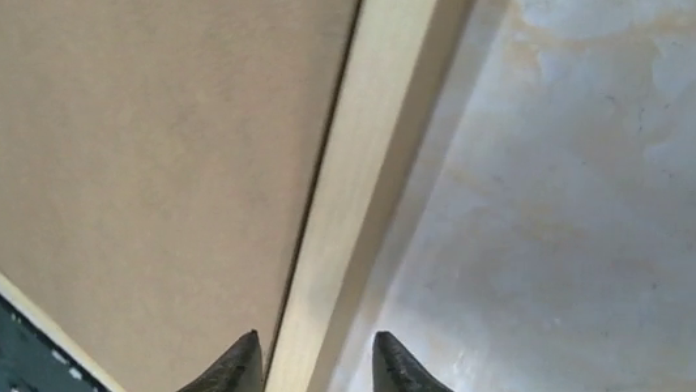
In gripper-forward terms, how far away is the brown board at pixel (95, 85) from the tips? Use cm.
9 centimetres or so.
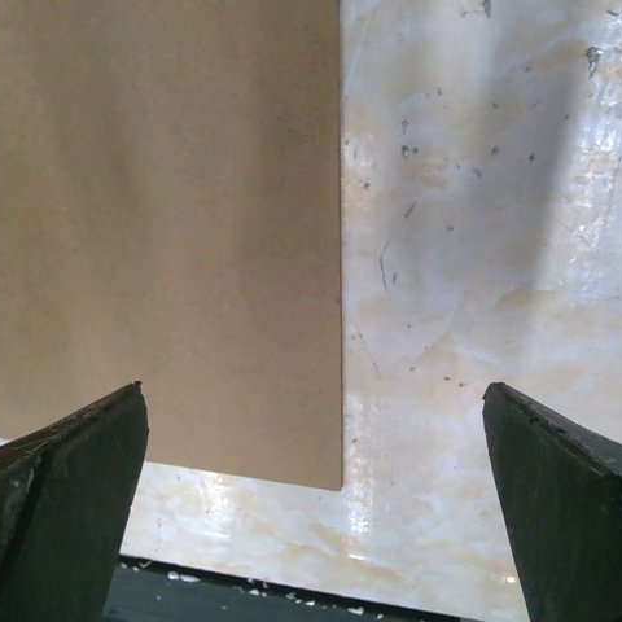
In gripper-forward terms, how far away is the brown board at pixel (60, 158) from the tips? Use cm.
8 centimetres or so.
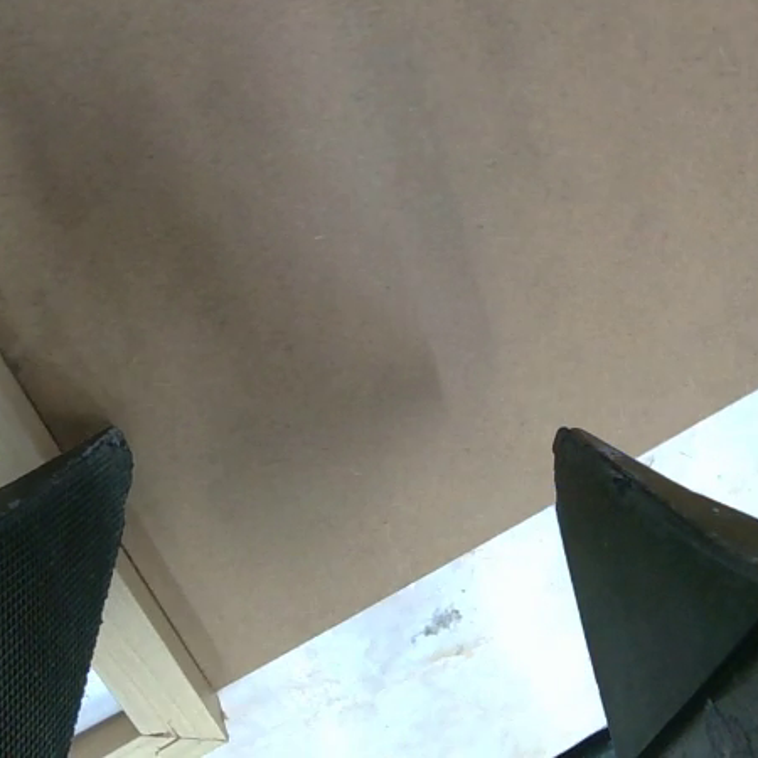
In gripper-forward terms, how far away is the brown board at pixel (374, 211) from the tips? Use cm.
4 centimetres or so.
